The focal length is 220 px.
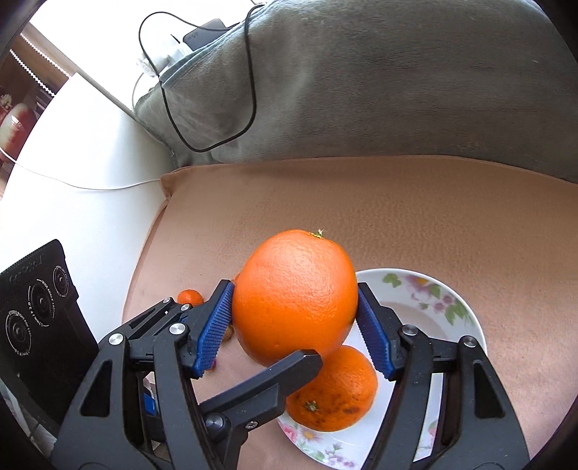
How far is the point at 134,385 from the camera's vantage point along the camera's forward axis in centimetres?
5.0

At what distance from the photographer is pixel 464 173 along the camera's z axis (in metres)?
0.166

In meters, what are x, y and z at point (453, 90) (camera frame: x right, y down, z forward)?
(0.120, -0.101, 0.106)

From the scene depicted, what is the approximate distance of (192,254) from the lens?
1.094 feet

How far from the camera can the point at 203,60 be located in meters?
0.172

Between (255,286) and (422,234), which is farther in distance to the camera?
(422,234)

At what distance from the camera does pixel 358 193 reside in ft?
0.753

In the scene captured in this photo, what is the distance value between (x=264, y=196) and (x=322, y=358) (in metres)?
0.237

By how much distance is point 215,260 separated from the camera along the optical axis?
301 millimetres

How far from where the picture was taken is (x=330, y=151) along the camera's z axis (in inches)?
9.02

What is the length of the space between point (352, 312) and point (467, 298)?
0.128m

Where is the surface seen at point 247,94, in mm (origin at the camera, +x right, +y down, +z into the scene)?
(-45, -141, 202)

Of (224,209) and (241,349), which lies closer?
(241,349)

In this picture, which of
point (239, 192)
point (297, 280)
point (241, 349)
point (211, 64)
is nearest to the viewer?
point (297, 280)

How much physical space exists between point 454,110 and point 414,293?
14.9 centimetres

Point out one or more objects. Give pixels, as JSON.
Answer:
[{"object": "black cable", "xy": [252, 90]}]

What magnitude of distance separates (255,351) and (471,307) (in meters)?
0.173

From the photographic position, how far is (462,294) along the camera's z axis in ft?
0.459
